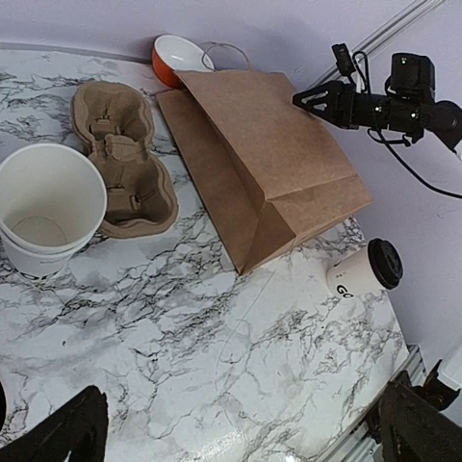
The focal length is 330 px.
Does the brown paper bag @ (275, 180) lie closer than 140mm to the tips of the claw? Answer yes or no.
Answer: no
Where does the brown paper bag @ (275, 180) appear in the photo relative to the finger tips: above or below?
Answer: above
